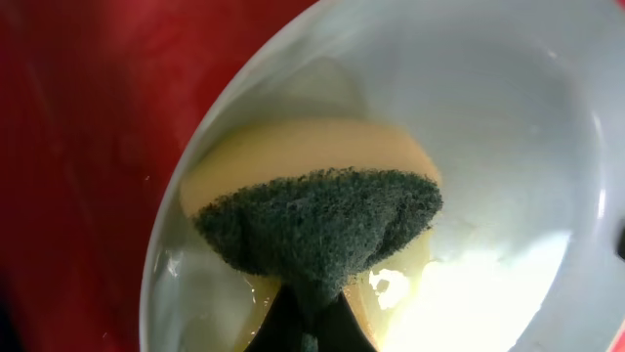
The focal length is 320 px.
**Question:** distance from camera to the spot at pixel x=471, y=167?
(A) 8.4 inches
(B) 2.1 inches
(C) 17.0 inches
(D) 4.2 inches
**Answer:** D

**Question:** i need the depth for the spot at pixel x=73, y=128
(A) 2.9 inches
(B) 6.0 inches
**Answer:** A

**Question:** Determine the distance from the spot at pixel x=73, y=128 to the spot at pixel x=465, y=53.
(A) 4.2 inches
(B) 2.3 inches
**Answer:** A

